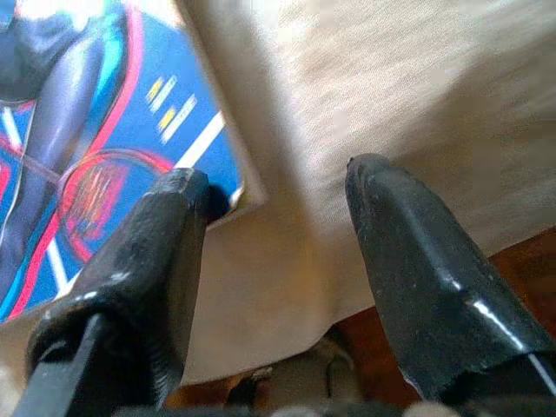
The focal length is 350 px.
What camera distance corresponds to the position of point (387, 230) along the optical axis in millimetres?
73

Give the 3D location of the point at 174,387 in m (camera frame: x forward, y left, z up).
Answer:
(0.067, 0.019, -0.035)

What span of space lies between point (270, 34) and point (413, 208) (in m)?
0.069

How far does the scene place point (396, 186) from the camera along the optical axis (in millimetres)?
73

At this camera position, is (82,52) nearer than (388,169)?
No

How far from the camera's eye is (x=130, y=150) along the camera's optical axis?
0.113m

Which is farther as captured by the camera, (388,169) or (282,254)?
(282,254)

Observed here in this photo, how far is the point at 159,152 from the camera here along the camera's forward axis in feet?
0.357

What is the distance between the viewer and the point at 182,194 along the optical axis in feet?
0.252

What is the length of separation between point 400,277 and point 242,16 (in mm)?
86

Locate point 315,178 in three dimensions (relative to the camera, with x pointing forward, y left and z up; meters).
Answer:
(0.107, -0.013, 0.008)

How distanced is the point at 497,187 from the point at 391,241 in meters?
0.055

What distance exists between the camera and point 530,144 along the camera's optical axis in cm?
9.6

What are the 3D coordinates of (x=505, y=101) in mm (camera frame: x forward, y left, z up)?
(90, -61, 28)

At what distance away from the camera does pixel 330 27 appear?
96 millimetres

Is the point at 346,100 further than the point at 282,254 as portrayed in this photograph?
No

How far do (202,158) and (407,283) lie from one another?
0.066 meters

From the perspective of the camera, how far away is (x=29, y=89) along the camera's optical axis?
120mm

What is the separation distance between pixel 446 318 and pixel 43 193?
0.134 metres

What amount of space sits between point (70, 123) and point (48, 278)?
58 millimetres

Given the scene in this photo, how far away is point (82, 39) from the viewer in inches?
4.41
